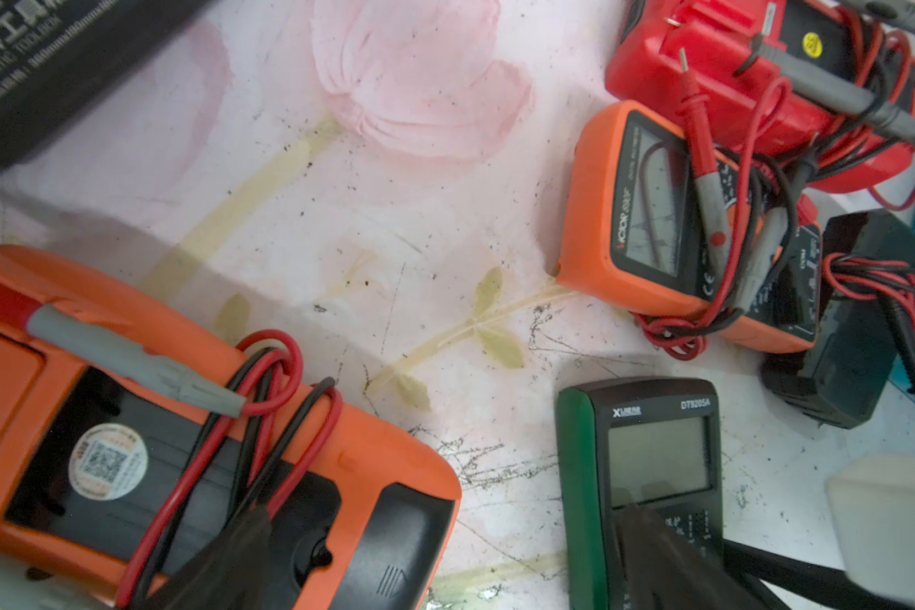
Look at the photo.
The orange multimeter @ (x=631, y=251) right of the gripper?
yes
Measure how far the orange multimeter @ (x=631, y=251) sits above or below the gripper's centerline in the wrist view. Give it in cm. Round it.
up by 4 cm
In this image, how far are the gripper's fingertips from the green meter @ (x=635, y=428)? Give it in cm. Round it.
12 cm
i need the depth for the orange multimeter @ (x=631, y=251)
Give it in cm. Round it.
16 cm
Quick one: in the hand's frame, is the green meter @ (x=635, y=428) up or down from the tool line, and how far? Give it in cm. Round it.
down by 4 cm
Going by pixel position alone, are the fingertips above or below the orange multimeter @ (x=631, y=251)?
below
